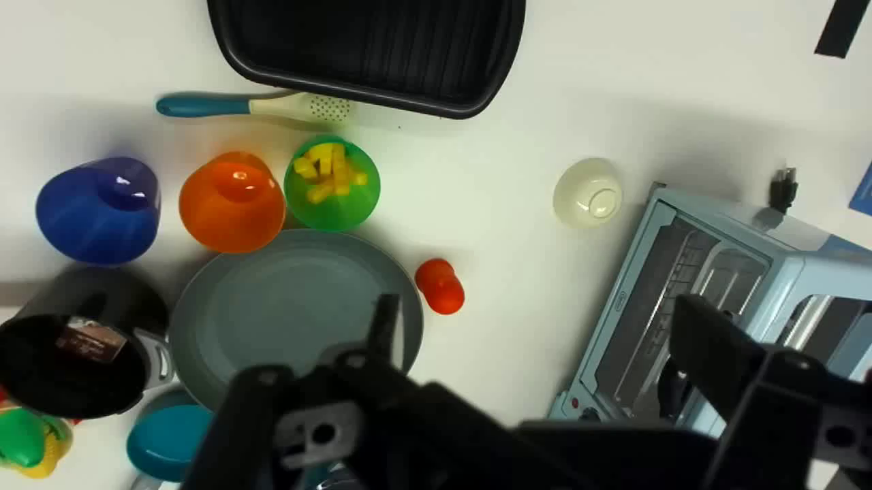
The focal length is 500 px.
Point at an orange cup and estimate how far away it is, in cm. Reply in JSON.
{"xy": [231, 199], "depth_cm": 42.7}
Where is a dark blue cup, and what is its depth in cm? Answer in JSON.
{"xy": [98, 201], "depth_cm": 39.3}
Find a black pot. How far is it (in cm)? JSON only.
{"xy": [71, 385], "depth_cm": 43.2}
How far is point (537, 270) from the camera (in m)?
0.59
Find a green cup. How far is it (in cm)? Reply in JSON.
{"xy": [337, 215], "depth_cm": 43.6}
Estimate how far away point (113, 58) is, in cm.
39.0
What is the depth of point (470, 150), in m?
0.51
